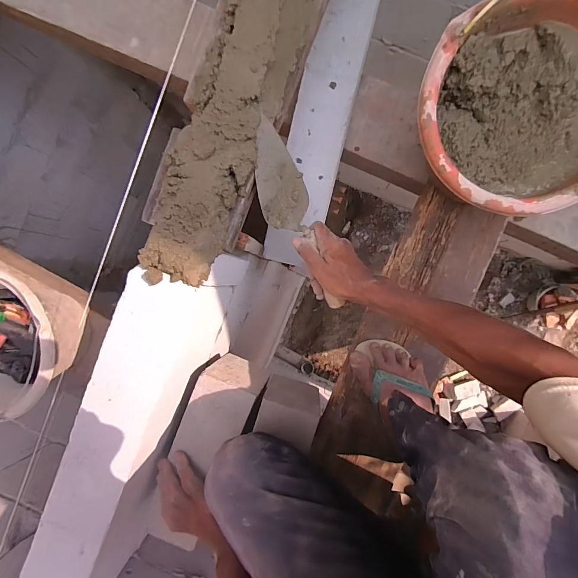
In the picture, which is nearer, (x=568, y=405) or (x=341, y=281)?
(x=568, y=405)

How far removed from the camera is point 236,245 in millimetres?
519

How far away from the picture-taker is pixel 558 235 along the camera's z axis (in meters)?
0.604

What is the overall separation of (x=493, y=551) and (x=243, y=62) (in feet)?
1.735

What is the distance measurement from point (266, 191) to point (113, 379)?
0.337 m

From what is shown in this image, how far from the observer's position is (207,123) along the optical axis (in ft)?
1.445

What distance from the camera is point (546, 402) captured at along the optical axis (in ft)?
0.818

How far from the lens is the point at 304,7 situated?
0.442 metres

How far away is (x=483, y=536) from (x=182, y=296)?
16.64 inches

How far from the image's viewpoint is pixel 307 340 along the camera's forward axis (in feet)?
7.970

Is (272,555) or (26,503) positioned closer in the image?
(272,555)

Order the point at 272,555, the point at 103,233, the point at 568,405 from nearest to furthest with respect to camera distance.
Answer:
the point at 568,405 → the point at 272,555 → the point at 103,233

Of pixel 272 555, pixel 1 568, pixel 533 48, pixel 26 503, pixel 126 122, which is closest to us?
pixel 272 555

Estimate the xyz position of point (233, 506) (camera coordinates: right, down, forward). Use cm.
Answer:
(-6.5, 26.5, 39.1)

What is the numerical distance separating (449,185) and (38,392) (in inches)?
28.33

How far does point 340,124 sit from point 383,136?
98mm

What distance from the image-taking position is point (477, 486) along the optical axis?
0.188 metres

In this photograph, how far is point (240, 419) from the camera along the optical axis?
0.527 meters

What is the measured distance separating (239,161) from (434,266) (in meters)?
0.397

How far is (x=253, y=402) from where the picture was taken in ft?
1.739

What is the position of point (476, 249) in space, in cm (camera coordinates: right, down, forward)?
(35.7, -7.3, 60.0)

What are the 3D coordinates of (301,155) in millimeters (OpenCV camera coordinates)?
(27, -240, 611)

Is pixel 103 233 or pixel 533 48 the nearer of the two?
pixel 533 48
